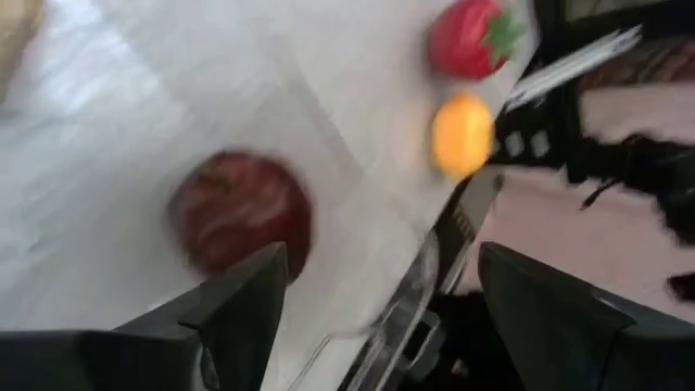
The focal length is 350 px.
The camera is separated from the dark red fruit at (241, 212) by 0.15 m.
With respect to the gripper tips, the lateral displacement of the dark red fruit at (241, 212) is 0.06 m to the left.
